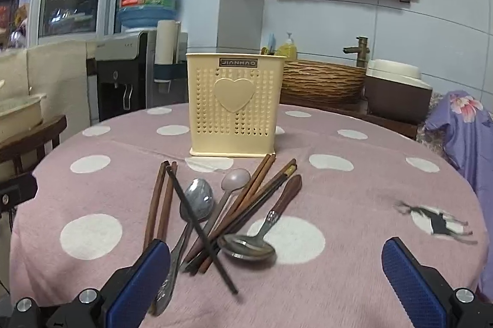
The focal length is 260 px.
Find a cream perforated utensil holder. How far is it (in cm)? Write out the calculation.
Location: (235, 108)
Endpoints: (189, 104), (277, 106)
Apparent span = √((277 − 189)² + (106 − 104)²) = 88 px
True span ≈ 12.8 cm
Depth = focal length × true span ÷ apparent span = 260 × 12.8 ÷ 88 = 37.8 cm
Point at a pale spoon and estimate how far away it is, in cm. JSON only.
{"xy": [235, 180], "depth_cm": 30.3}
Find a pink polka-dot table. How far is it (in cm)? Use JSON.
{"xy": [338, 300], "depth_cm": 16.8}
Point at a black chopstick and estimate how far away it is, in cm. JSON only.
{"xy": [202, 232], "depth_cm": 20.7}
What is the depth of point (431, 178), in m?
0.38
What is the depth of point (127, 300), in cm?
6.8
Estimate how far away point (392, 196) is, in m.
0.32
